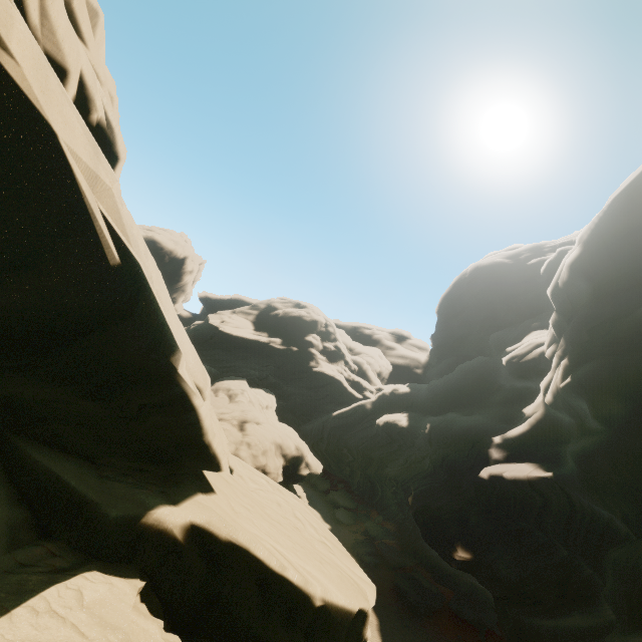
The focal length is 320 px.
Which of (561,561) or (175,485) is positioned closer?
(175,485)

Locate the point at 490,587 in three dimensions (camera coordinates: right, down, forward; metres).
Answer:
(10.27, 16.18, 19.50)

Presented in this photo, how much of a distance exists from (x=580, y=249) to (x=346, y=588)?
24.4 meters

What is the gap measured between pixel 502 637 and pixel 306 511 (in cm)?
2629

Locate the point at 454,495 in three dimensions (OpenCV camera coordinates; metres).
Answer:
(11.67, 15.16, 27.97)

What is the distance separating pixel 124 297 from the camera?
446 centimetres

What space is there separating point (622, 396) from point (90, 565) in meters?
21.6

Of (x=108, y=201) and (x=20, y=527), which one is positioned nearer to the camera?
(x=108, y=201)

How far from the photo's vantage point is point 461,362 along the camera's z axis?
203 ft

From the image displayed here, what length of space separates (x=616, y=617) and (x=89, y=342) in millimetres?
22856

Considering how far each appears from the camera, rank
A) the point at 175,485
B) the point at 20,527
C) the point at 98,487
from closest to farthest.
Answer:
1. the point at 20,527
2. the point at 98,487
3. the point at 175,485

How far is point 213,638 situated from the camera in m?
5.98

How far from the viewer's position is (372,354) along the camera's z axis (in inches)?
3034

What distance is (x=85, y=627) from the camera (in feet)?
12.5

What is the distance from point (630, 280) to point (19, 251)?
26.1 meters

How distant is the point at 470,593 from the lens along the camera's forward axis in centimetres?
2658

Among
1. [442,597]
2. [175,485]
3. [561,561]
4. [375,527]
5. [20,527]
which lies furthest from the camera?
[375,527]

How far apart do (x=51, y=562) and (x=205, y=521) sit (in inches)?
86.0

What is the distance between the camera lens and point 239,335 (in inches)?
1829

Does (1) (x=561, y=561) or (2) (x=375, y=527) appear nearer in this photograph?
(1) (x=561, y=561)

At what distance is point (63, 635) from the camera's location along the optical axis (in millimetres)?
3607

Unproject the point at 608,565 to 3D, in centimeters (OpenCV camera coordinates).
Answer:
(1416, 1204, 1582)

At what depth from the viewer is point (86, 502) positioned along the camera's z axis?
5.33 m
